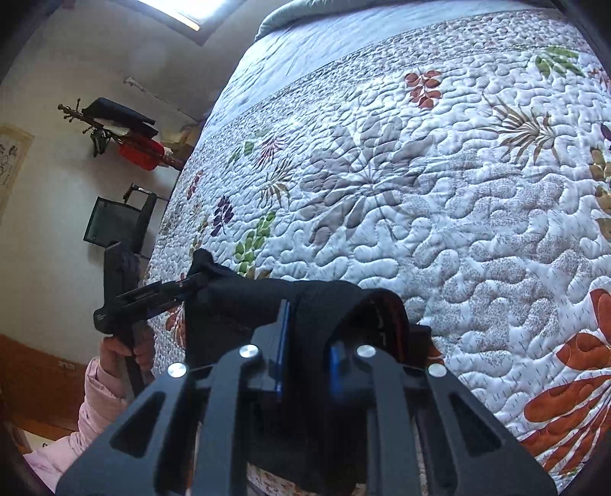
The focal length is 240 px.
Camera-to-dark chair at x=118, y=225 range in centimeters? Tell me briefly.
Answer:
Maybe 155.4 centimetres.
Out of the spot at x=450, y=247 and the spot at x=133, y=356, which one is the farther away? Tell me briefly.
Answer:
The spot at x=133, y=356 sits farther back.
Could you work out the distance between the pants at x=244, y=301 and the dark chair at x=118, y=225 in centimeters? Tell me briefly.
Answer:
My estimate is 210.4 centimetres.
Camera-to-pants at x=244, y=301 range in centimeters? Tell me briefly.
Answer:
Roughly 20.9 centimetres from the viewpoint.
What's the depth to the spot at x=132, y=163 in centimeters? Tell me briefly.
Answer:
It's about 169.6 centimetres away.
